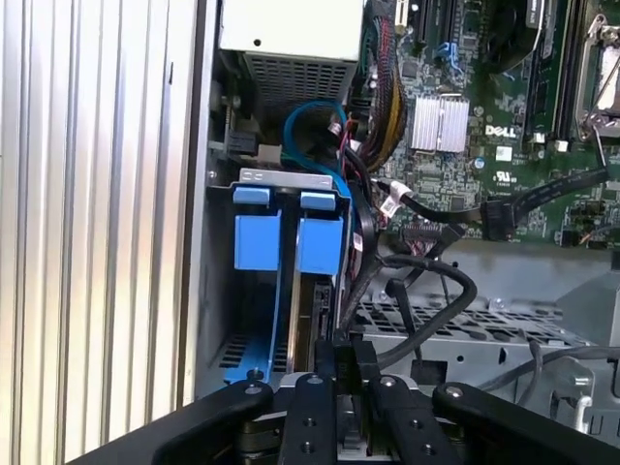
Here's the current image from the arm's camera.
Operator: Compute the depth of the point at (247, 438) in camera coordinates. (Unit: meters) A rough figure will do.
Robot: Roughly 0.10m.
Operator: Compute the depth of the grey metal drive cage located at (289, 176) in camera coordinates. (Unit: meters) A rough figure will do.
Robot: Roughly 0.18m.
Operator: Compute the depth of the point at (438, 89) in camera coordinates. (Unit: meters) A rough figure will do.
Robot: Roughly 0.31m.
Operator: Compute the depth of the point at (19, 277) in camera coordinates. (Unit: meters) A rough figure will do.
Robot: Roughly 0.33m.
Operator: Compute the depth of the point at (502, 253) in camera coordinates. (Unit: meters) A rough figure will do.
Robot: Roughly 0.34m.
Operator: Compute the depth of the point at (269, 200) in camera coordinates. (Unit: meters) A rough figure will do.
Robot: Roughly 0.18m.
